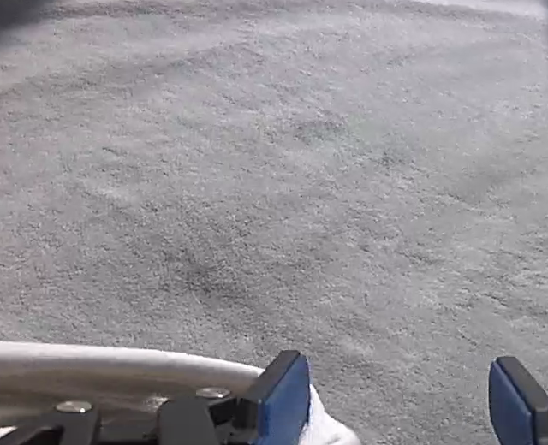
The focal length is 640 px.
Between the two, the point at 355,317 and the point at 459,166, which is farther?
the point at 459,166

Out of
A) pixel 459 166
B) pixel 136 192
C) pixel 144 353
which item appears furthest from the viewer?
pixel 459 166

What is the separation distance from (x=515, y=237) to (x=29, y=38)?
23.2 cm

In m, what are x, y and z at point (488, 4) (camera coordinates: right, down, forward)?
(0.146, -0.155, 0.411)

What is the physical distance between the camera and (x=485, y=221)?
0.240m

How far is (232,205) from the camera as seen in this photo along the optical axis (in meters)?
0.223

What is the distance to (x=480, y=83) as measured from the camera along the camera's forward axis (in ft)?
1.061

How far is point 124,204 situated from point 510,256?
0.465ft

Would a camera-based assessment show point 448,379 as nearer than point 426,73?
Yes

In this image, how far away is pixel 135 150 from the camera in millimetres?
234

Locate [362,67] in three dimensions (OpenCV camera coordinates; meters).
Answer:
(0.043, -0.077, 0.308)

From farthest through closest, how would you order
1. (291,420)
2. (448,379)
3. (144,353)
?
(448,379) → (144,353) → (291,420)

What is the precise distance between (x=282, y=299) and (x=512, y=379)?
9.1 centimetres

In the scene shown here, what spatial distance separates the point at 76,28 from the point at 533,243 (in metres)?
0.228

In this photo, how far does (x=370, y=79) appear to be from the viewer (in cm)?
30.1

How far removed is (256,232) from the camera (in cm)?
21.5

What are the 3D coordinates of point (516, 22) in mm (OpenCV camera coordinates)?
(163, -139, 400)

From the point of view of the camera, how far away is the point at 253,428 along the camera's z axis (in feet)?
0.341

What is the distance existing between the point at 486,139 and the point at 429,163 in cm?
4.2

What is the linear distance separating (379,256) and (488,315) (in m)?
0.043

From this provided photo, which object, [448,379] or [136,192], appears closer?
[448,379]

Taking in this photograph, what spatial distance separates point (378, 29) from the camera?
34.1 cm

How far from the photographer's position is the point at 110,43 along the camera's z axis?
283 millimetres
